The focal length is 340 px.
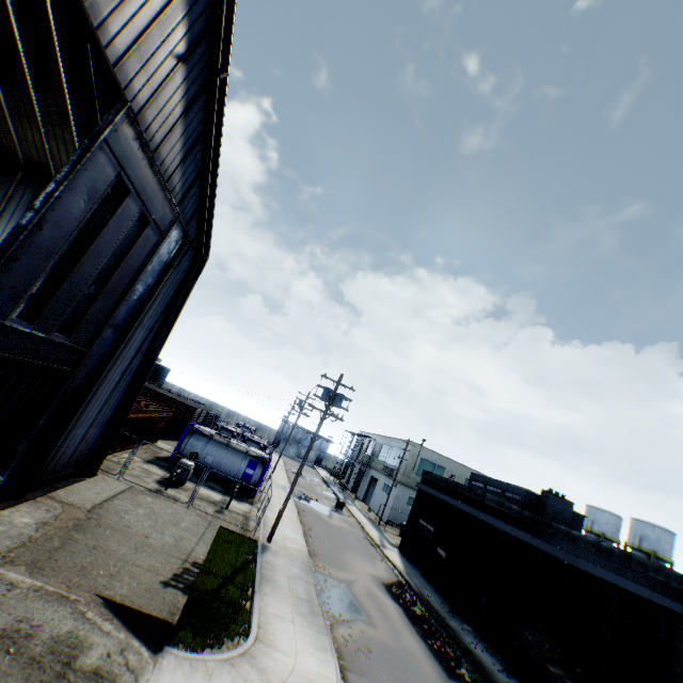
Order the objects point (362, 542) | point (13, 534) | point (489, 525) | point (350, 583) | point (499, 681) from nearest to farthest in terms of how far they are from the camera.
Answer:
point (13, 534) < point (499, 681) < point (350, 583) < point (489, 525) < point (362, 542)

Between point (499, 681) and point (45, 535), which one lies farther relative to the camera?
point (499, 681)

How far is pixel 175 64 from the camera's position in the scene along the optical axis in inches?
348

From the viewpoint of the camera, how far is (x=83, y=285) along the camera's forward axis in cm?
912

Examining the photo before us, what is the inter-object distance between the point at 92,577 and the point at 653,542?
55261mm

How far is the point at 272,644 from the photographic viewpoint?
33.9 ft

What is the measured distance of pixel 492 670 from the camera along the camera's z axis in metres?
15.1

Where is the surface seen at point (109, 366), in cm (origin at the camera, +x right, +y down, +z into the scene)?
(-867, 94, 1275)

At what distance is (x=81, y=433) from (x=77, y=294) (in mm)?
6951

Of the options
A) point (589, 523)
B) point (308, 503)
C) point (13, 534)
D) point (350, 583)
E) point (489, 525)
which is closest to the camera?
point (13, 534)

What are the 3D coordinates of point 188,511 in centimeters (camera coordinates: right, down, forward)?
(-720, 801, 1606)

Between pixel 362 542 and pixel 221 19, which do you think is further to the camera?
pixel 362 542

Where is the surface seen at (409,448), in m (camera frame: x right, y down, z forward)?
(8.45, 13.38, 42.59)

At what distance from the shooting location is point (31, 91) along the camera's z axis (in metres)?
12.5

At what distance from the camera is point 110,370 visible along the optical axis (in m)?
13.0

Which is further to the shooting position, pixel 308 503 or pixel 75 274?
pixel 308 503

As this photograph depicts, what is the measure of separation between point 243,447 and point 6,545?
58.6 ft

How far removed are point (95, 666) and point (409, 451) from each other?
126 ft

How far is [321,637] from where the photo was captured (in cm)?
1180

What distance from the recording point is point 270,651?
393 inches

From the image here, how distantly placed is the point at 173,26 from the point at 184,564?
15.5 meters

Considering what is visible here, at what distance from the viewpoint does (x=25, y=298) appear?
24.7 feet

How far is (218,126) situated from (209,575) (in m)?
16.0
